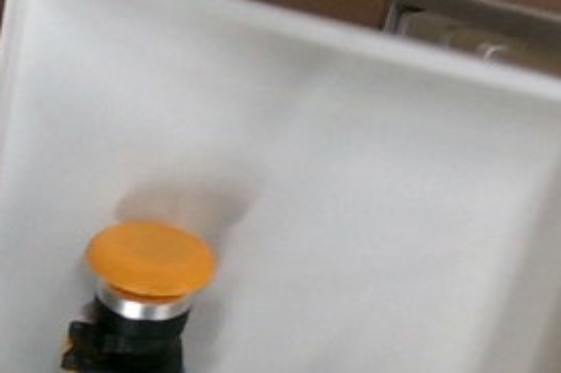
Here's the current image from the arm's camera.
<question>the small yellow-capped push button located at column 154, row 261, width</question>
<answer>38 mm</answer>
